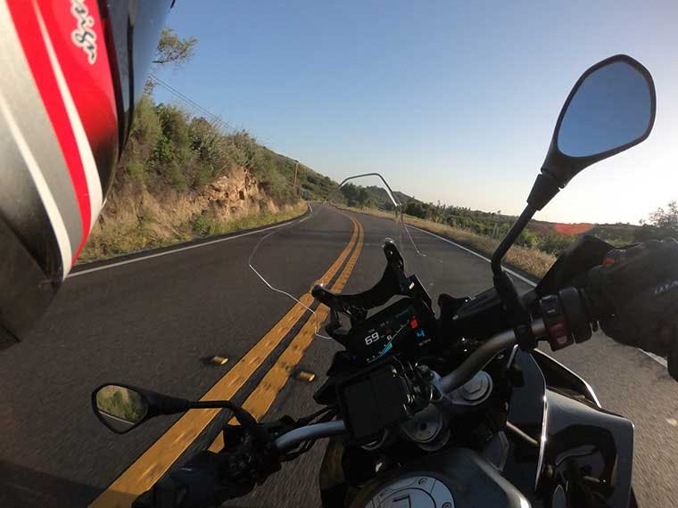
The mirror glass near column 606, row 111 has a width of 10 cm.
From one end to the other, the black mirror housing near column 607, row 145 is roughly 22 cm.
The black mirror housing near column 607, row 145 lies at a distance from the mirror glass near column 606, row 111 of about 7 cm.
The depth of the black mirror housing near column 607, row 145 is 65 cm.
